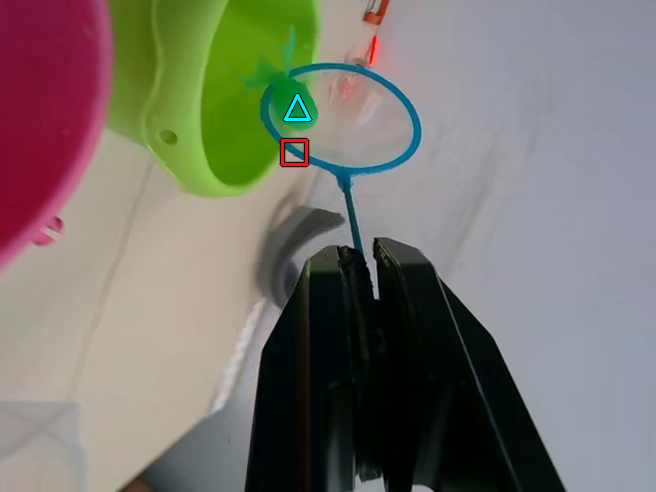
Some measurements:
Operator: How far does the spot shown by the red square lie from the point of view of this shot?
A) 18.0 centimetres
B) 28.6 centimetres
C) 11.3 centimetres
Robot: A
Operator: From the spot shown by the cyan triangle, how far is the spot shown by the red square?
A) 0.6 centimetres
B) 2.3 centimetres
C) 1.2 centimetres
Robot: B
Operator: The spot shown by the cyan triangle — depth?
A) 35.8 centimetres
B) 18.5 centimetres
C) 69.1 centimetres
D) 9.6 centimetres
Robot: B
